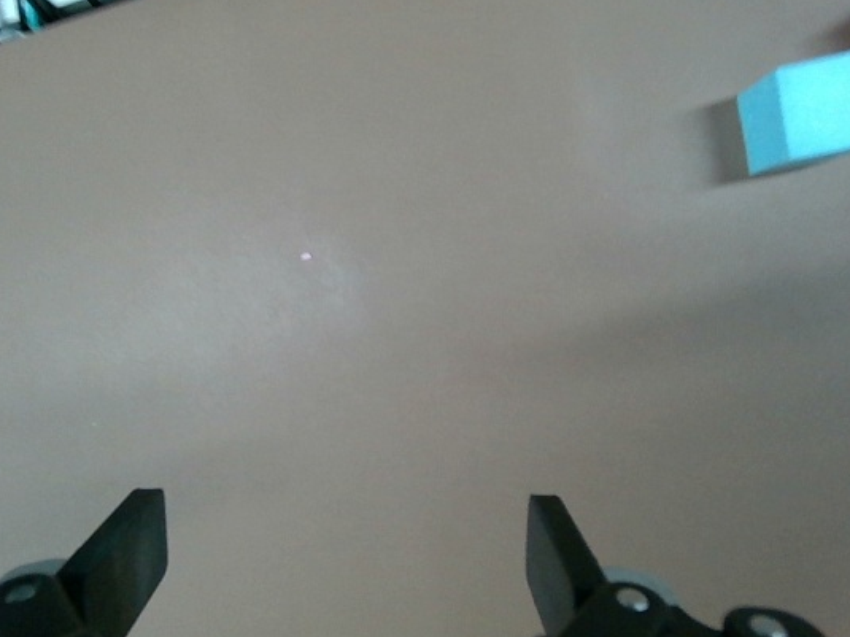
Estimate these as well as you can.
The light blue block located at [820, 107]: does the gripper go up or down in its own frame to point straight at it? Up
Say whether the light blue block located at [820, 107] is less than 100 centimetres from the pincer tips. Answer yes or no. Yes
